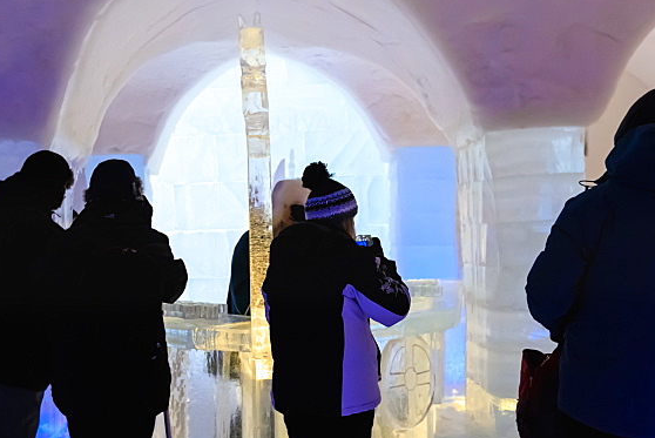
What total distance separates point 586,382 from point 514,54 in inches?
100

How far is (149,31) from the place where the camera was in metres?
5.47

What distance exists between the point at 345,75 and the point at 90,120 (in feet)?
14.2

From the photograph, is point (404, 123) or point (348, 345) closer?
point (348, 345)

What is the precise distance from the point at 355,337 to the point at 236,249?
201cm

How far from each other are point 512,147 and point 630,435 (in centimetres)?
266

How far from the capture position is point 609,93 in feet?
13.8

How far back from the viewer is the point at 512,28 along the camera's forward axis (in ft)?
13.3

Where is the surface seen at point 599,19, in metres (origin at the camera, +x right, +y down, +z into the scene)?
(1.39, -1.02, 4.01)

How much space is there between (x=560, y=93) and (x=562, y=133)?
0.25m

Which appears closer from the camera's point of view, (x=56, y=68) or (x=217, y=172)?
(x=56, y=68)

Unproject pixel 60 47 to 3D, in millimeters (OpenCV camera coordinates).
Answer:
(-1440, -921, 3865)

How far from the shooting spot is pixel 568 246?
76.8 inches

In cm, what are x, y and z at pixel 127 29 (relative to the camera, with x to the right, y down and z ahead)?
(-136, -128, 492)

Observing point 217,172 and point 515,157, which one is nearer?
point 515,157

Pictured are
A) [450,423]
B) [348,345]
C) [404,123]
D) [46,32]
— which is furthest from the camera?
[404,123]

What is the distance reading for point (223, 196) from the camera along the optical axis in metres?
10.3

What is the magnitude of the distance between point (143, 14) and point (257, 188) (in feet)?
7.60

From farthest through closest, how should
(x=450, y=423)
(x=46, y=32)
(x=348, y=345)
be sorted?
(x=450, y=423)
(x=46, y=32)
(x=348, y=345)

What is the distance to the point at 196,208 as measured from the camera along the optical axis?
10331 mm

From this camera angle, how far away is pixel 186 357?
3.41 m

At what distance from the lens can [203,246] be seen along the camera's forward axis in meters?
10.3

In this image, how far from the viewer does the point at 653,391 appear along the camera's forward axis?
1.88 meters
